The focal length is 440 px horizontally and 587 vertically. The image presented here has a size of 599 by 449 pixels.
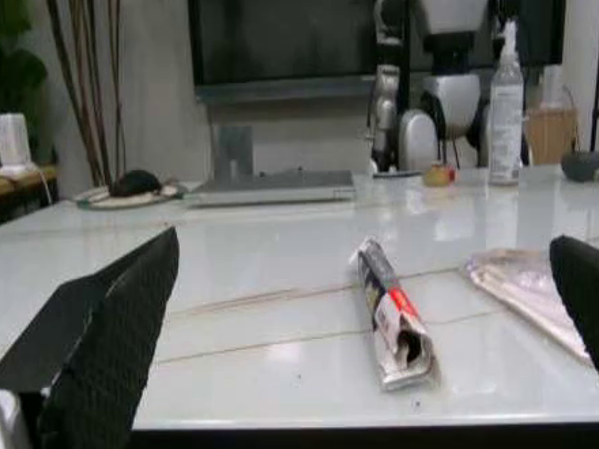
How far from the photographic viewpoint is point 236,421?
0.28 m

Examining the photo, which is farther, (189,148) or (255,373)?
(189,148)

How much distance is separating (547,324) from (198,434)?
27.3cm

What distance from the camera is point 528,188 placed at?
0.78 meters

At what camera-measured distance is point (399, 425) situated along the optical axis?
0.27m

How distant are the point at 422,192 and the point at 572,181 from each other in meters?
0.28

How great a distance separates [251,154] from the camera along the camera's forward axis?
2.19 meters

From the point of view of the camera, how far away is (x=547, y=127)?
211.7 cm

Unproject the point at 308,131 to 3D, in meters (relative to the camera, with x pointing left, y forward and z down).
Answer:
(-0.055, 2.581, -0.406)

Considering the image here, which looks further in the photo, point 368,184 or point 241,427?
point 368,184

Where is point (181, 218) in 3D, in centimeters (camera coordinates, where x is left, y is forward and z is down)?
(19.8, 75.4, -0.8)

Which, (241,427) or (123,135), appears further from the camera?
(123,135)

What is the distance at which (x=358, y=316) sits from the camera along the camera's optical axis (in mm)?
391

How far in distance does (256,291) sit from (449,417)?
0.776 ft

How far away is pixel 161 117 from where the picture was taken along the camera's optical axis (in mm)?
2666

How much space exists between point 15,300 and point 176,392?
27.7cm

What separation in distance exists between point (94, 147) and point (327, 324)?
2417mm

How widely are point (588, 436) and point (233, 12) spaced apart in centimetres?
241.2

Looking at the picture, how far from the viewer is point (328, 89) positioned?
239.2 cm

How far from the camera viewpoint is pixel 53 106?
9.013ft

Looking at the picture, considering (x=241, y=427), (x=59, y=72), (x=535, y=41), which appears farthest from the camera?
(x=59, y=72)

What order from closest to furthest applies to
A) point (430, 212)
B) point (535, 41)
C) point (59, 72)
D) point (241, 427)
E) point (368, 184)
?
point (241, 427)
point (430, 212)
point (368, 184)
point (535, 41)
point (59, 72)

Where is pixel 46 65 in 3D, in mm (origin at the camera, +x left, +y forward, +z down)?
(1498, 2689, -706)
